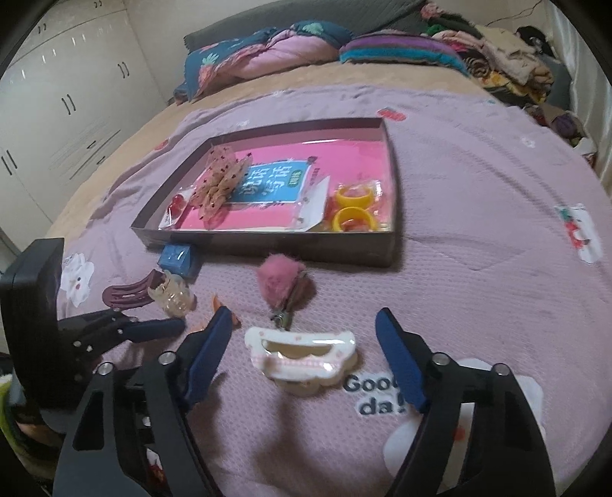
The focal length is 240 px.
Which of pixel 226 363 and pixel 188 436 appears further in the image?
pixel 226 363

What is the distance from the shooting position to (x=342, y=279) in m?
0.183

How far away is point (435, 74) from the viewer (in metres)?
0.598

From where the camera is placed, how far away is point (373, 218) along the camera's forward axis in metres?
0.199

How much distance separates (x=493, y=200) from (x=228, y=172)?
312mm

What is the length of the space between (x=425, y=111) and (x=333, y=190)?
29.7 cm

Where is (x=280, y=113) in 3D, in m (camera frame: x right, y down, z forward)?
(-0.049, -0.296, 0.442)

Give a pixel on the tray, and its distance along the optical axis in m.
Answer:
(275,244), 0.189 m

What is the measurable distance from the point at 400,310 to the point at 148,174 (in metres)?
0.525

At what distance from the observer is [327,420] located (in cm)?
12.5

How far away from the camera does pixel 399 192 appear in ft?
0.735

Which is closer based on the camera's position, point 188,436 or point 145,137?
point 188,436

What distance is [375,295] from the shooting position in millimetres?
168

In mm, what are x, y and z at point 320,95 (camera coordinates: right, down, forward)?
(41, -381, 484)

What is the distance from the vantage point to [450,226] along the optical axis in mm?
184

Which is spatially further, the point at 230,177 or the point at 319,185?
the point at 230,177

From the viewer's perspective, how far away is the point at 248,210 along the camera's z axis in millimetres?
262

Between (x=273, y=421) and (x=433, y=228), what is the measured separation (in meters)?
0.202

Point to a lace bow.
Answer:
(221, 181)
